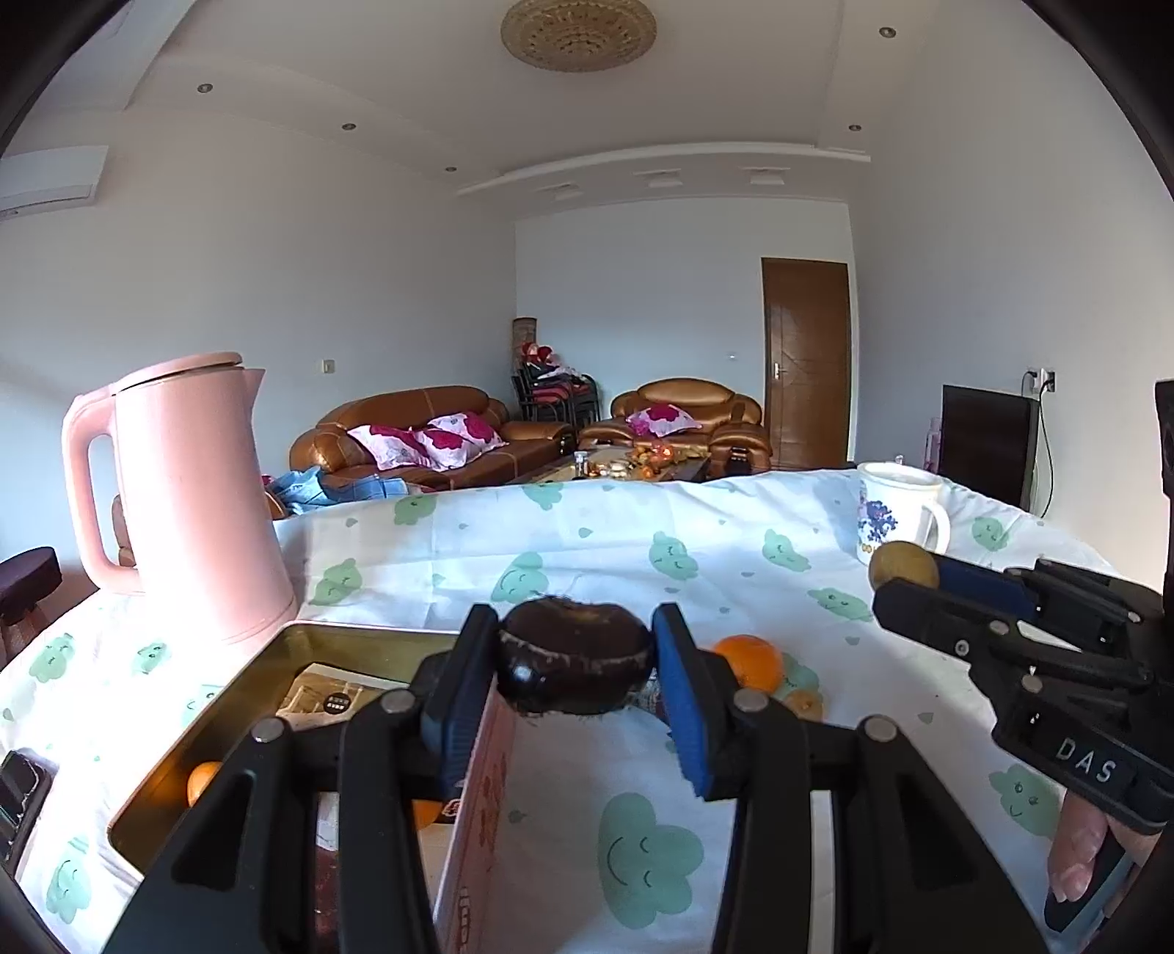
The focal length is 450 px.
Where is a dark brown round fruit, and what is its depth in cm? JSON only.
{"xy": [577, 657], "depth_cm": 9.7}
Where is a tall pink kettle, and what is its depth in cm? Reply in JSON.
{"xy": [195, 499], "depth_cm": 23.4}
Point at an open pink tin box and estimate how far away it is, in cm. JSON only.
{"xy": [470, 815], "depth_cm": 12.8}
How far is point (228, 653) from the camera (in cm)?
25.3
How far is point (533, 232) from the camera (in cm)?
426.1
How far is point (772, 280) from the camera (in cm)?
362.6
